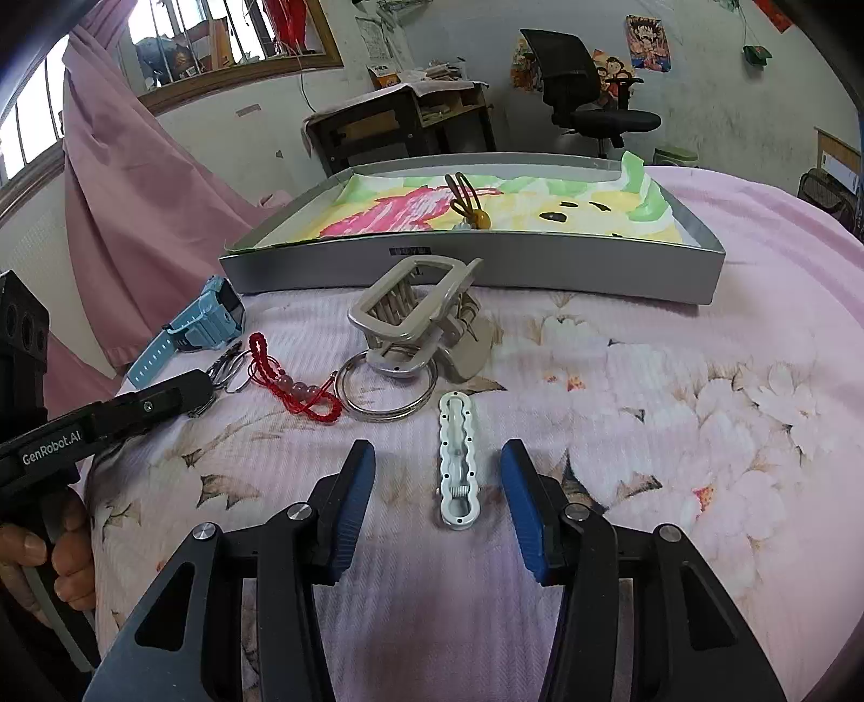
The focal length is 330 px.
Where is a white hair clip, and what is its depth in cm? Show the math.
Location: (459, 459)
Edges: (441, 461), (475, 459)
Apparent span = √((475 − 441)² + (461 − 459)²) = 34 px
Actual span ≈ 1.2 cm
Distance = focal length × actual span / apparent span = 330 × 1.2 / 34 = 11.6 cm
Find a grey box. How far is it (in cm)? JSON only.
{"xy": [576, 263], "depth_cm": 15.3}
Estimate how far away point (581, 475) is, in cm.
10.4
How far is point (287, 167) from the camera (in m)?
0.82
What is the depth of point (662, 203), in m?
0.21
